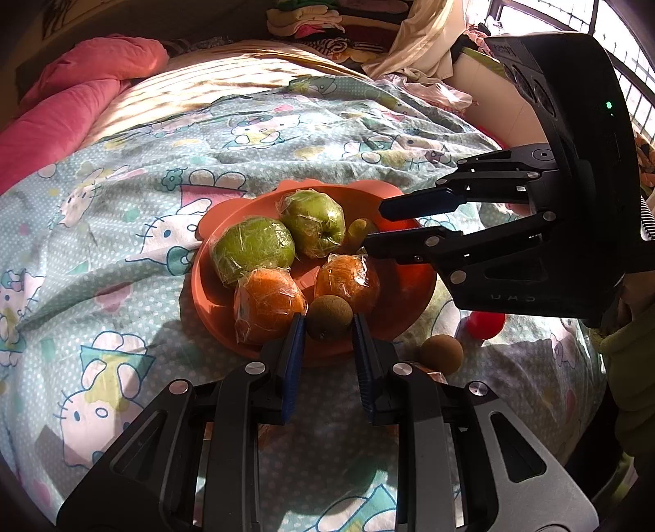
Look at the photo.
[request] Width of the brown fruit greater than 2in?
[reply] No.
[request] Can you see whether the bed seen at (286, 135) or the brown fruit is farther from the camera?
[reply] The bed.
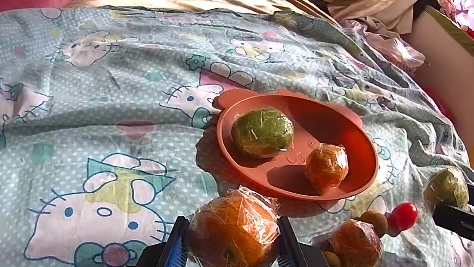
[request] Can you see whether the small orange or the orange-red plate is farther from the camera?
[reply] The orange-red plate.
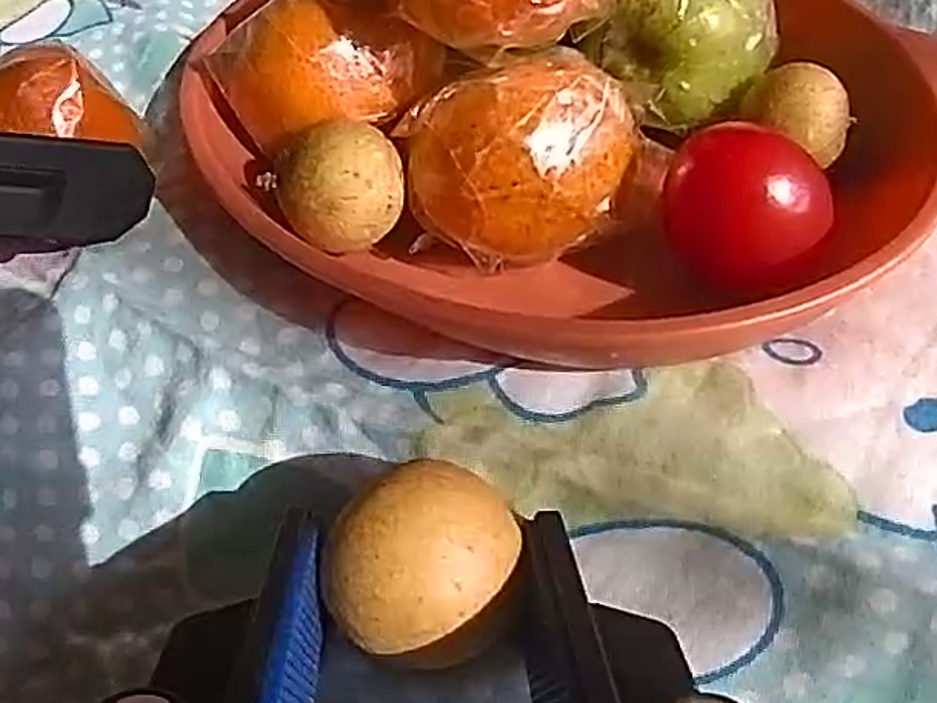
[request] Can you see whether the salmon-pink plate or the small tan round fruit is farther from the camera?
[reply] The salmon-pink plate.
